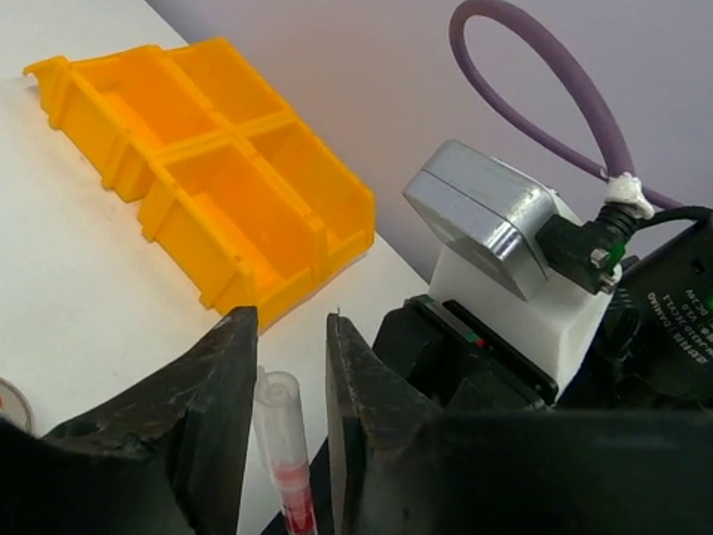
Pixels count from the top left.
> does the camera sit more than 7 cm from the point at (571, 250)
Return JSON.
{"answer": true}
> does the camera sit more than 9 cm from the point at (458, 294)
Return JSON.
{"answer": true}
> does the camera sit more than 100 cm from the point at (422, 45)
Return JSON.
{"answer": false}
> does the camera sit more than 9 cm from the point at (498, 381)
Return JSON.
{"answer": true}
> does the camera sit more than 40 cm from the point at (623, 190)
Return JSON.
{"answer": false}
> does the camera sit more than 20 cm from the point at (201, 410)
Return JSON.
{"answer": false}
